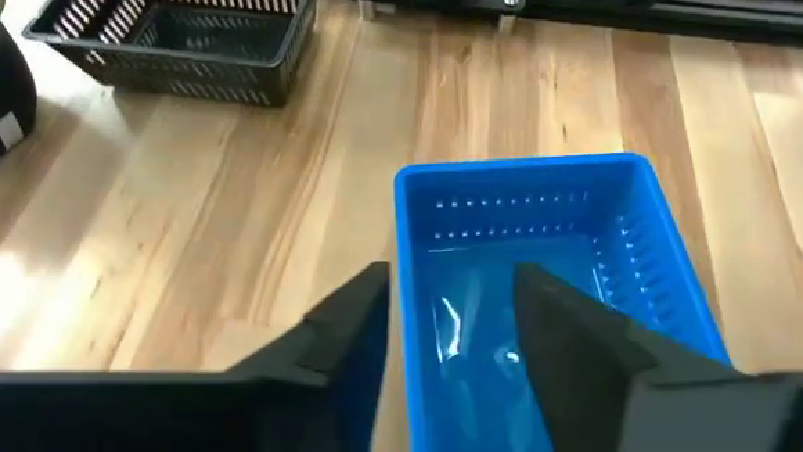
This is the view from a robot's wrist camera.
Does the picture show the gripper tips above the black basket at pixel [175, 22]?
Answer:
No.
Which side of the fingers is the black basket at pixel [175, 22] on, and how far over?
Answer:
19.0 centimetres to the left, roughly.
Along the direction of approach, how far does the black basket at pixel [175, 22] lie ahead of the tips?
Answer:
25.8 centimetres forward.
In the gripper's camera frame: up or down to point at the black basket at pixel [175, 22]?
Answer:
Camera frame says up.
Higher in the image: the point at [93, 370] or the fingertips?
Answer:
The fingertips are higher in the image.
